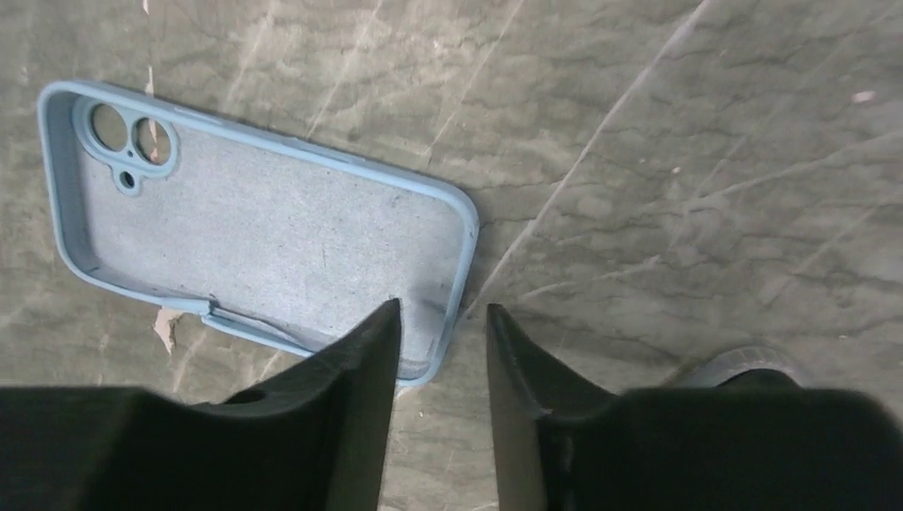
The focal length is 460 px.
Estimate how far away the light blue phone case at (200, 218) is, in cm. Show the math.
True size ≈ 15.4 cm
Endpoints: (47, 174), (461, 294)
Apparent size = √((461 - 47)² + (294 - 174)²) = 431 px
Depth = focal length · true size / apparent size = 460 · 15.4 / 431 = 16.4 cm
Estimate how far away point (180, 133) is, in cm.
15.8
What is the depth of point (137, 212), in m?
0.174
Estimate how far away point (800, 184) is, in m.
0.131
